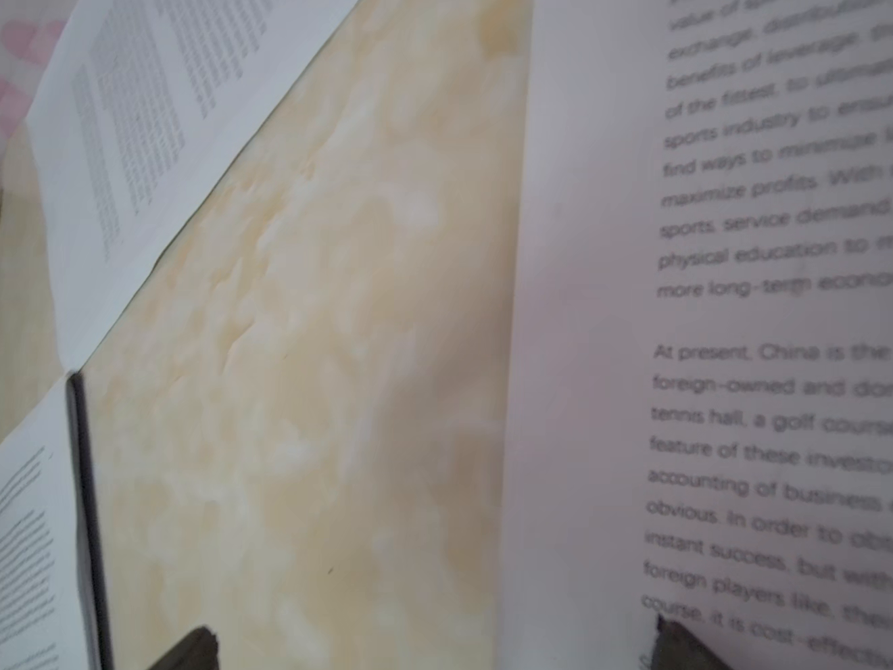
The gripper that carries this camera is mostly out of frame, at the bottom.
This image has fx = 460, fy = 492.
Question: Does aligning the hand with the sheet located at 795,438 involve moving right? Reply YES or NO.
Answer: YES

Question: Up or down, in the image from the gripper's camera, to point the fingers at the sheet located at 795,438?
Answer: Up

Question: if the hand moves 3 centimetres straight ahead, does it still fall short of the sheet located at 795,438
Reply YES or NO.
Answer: NO

